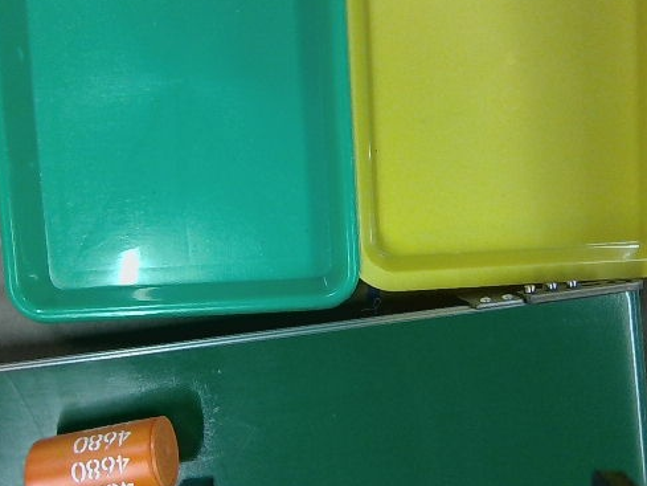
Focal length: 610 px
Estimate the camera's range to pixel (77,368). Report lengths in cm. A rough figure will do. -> 41 cm
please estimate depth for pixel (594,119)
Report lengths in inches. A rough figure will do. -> 18 in
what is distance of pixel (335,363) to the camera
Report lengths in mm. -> 407 mm
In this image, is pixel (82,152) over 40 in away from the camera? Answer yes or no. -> No
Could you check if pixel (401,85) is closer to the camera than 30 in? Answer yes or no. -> Yes
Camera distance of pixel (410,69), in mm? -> 459 mm
